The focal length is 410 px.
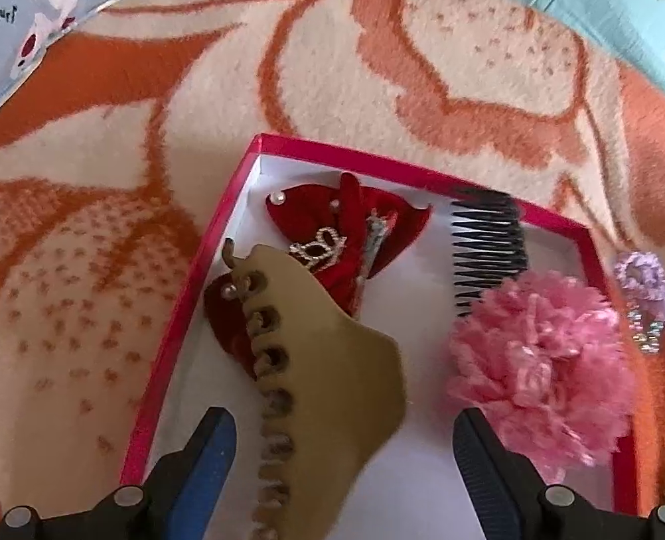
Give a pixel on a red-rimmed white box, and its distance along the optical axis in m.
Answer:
[204, 298], 0.171 m

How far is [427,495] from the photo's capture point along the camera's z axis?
0.474ft

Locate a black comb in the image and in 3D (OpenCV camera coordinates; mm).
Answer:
(486, 245), at (82, -14, 209)

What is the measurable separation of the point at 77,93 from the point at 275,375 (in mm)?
271

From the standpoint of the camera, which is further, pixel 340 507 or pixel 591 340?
pixel 591 340

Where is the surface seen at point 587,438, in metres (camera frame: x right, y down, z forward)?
(0.096, 0.061, 0.123)

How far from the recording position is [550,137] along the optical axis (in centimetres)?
31.0

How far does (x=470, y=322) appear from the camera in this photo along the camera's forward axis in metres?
0.162

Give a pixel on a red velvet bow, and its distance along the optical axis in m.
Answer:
(402,225), 0.209 m

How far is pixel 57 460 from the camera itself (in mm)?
126

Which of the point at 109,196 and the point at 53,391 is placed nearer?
the point at 53,391

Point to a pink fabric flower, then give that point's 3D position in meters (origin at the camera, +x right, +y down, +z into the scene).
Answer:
(542, 365), at (0.079, 0.035, 0.137)

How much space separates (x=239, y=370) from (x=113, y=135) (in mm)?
181

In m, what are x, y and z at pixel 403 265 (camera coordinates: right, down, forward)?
(0.037, -0.002, 0.209)

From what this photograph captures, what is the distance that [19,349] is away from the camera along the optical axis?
0.148m

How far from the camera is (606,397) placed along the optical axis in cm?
13.5

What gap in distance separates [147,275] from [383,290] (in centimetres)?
11.4

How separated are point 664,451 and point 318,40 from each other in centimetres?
40.3

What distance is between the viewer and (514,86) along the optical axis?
33.1 cm

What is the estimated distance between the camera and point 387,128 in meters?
0.271

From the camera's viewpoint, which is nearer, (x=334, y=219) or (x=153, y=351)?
(x=153, y=351)
